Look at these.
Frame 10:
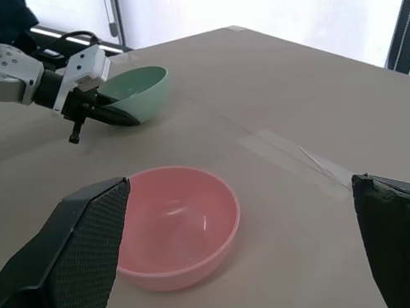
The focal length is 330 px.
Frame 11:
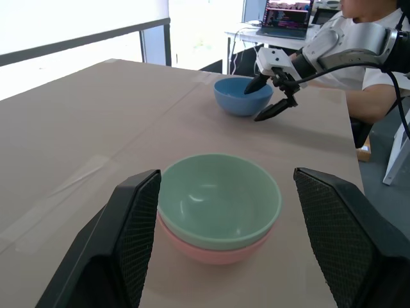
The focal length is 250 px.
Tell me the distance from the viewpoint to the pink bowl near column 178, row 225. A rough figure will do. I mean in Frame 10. ~336 millimetres
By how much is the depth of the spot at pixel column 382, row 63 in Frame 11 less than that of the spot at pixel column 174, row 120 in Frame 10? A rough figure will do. 126 millimetres
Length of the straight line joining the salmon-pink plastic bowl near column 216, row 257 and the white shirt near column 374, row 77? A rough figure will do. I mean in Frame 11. ~819 millimetres
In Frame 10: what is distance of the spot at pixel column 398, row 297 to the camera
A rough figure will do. ~75 millimetres
